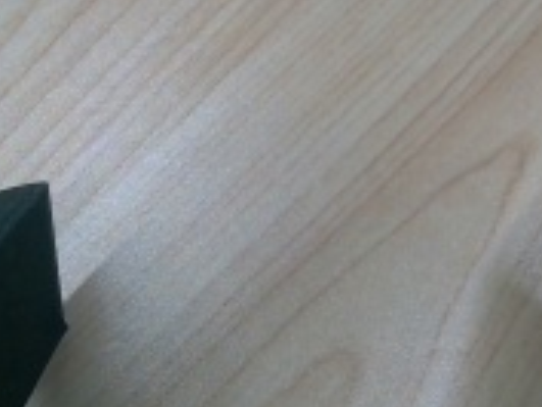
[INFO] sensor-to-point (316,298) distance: 0.104m
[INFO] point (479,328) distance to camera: 0.102m
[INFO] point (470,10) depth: 0.132m
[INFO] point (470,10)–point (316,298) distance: 0.068m
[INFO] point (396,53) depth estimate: 0.127m
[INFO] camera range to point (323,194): 0.112m
